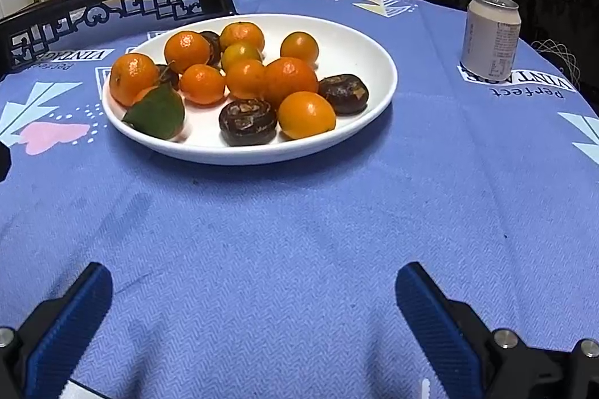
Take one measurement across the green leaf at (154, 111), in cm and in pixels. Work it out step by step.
Actual span ≈ 3.6 cm
Endpoints: (141, 98), (177, 134)
Span in the image = sqrt((177 - 141)^2 + (134 - 98)^2) = 51 px
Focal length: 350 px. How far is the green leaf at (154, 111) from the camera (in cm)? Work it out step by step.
Depth = focal length * actual span / span in the image = 350 * 3.6 / 51 = 24.7 cm
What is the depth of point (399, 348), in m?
0.138
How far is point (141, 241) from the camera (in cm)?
19.9
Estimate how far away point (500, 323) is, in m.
0.134
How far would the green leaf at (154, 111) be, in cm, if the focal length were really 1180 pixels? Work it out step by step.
Depth = focal length * actual span / span in the image = 1180 * 3.6 / 51 = 83.3 cm
